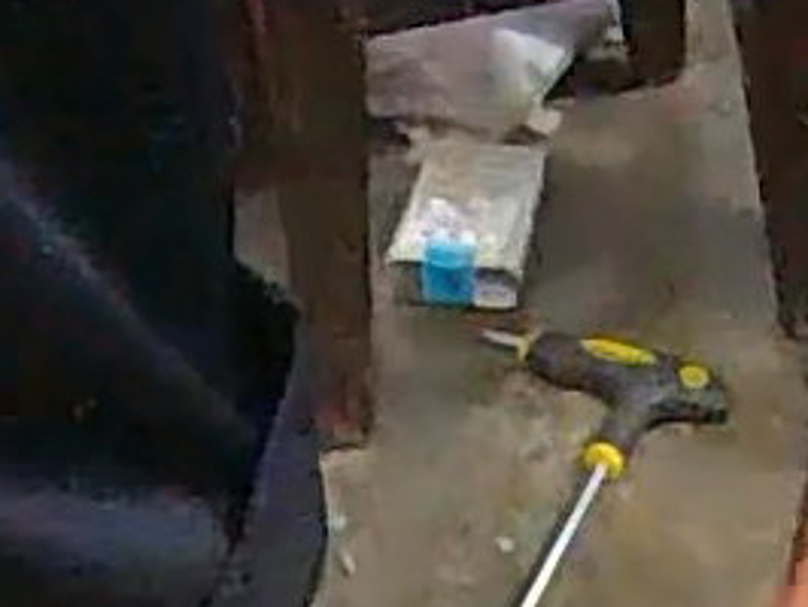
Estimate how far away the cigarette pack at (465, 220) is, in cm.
73.6
